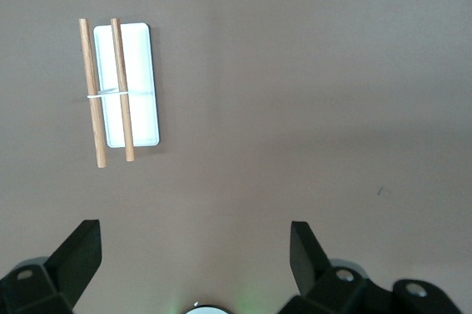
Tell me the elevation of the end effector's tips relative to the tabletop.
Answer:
Approx. 488 mm
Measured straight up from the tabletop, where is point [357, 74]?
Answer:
Approx. 0 mm
